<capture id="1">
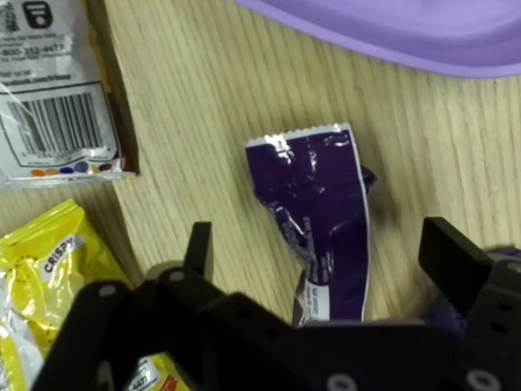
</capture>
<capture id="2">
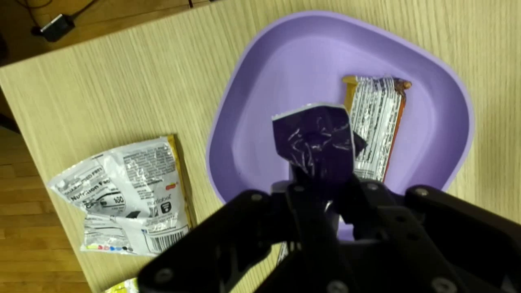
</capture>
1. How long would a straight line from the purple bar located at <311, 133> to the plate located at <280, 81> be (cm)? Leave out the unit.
12.3
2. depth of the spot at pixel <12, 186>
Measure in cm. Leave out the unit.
126.5
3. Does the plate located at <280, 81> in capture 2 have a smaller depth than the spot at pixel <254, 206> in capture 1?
Nope.
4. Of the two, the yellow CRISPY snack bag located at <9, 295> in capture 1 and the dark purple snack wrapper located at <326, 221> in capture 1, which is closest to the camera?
dark purple snack wrapper
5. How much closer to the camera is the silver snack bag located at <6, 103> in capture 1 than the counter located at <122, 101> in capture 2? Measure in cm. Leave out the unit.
13.3
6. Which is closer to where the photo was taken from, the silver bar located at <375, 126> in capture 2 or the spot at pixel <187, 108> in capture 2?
silver bar located at <375, 126> in capture 2
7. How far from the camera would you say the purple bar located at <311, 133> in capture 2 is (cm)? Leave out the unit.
13.9
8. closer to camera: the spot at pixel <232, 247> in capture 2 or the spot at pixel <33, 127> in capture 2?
spot at pixel <232, 247> in capture 2
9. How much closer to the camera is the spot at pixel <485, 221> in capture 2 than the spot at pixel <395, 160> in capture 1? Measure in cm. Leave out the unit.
7.4
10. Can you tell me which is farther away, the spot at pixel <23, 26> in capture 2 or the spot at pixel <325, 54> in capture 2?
spot at pixel <23, 26> in capture 2
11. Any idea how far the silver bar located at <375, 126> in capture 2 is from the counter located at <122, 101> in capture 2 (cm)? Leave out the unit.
22.7
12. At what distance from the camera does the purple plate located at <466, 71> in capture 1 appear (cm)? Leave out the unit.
13.4
